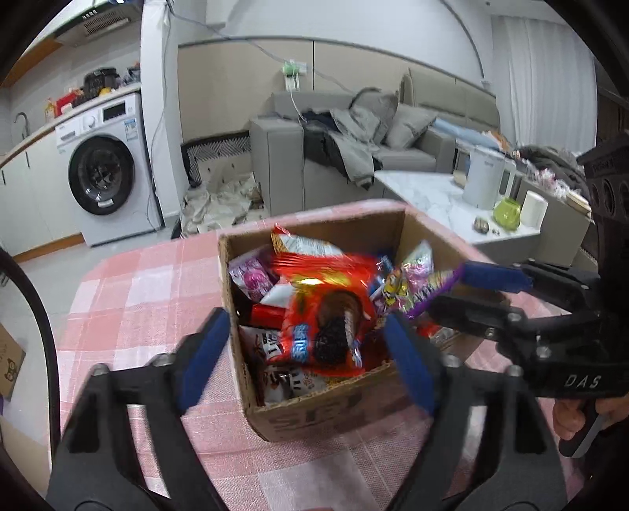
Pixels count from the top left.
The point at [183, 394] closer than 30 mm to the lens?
nope
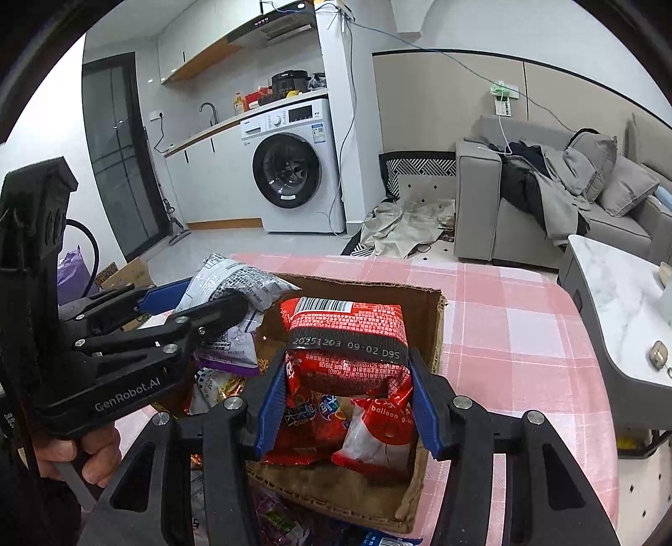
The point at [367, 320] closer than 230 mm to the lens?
yep
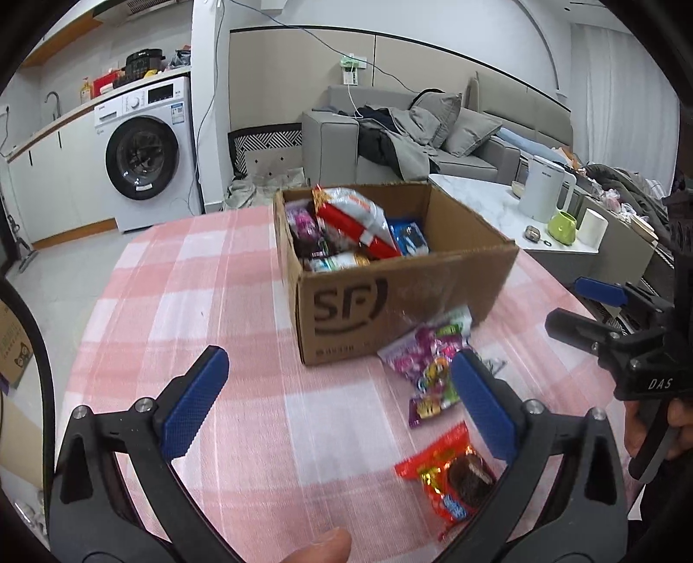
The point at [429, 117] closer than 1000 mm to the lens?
nope
